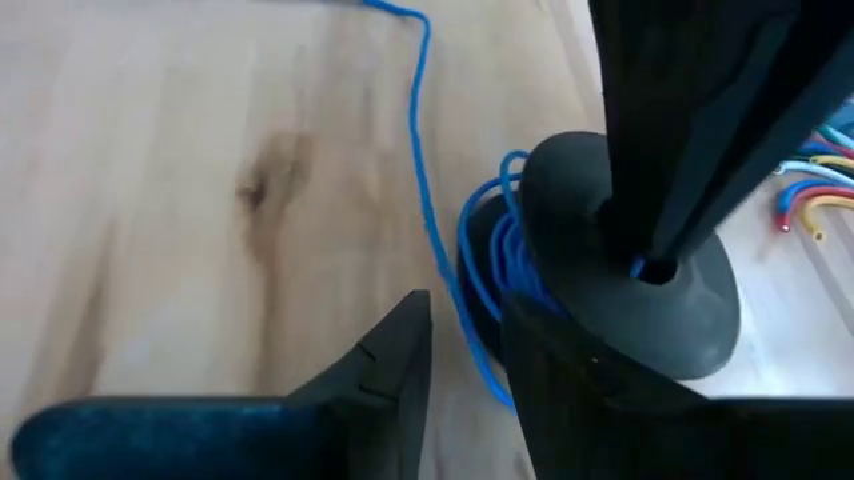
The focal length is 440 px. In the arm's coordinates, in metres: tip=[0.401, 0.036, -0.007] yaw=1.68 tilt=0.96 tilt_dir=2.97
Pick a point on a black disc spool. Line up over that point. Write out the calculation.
Black disc spool: at (662, 314)
Where the gripper would land: (461, 319)
Offset right in the picture ≈ 0.037 m
Offset up in the picture ≈ -0.004 m
Picture right, in the arm's axes = (cos(yaw), sin(yaw)) = (cos(1.68), sin(1.68)) = (-0.109, 0.994)
Picture up, in the arm's axes = (-sin(yaw), cos(yaw)) = (-0.994, -0.109)
Move = offset right * picture right + offset up * picture up = 0.037 * (-0.109, 0.994) + (-0.004) * (-0.994, -0.109) = (0.000, 0.037) m
New position = tip + move = (0.401, 0.036) + (0.000, 0.037) = (0.401, 0.073) m
Length of the move = sqrt(0.000^2 + 0.037^2) = 0.037 m
Lined up before the move (within 0.02 m)? 0.037 >= 0.02, so no
